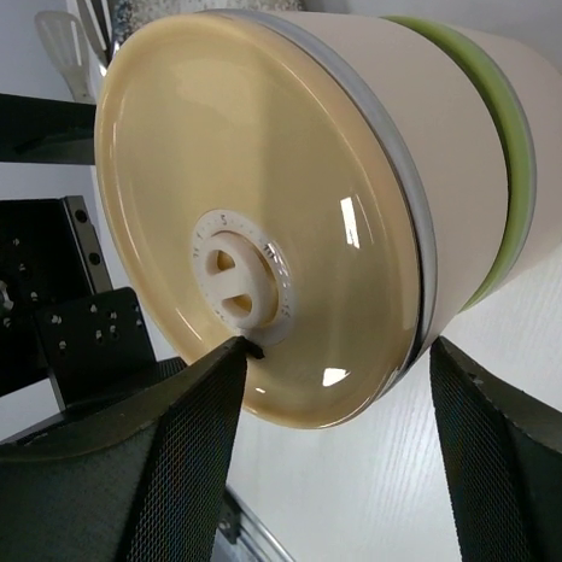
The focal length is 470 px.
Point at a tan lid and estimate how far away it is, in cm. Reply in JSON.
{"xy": [255, 205], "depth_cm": 11.3}
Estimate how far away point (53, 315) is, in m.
0.187
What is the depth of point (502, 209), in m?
0.135
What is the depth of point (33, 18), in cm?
54.7
